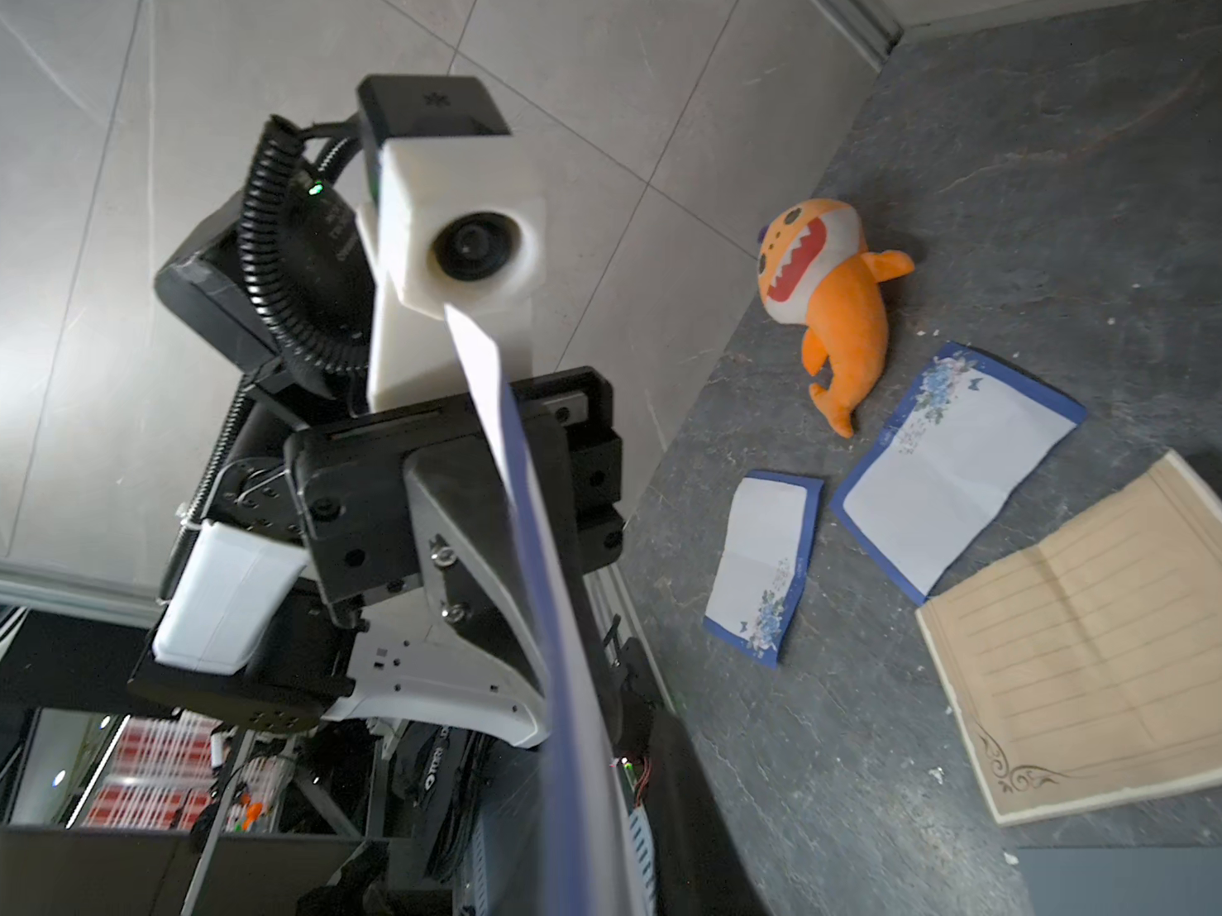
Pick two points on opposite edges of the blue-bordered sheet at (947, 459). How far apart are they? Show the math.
Real size: about 11.3 cm
Edges: (894, 413), (1002, 507)
Apparent size = sqrt((1002 - 894)^2 + (507 - 413)^2) = 143 px
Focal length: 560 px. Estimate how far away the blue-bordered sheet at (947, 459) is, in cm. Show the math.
Depth = focal length * real size / apparent size = 560 * 11.3 / 143 = 44.3 cm
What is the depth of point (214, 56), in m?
0.52
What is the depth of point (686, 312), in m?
0.78
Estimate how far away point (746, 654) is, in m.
0.55
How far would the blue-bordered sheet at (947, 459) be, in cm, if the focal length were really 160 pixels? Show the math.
Depth = focal length * real size / apparent size = 160 * 11.3 / 143 = 12.6 cm
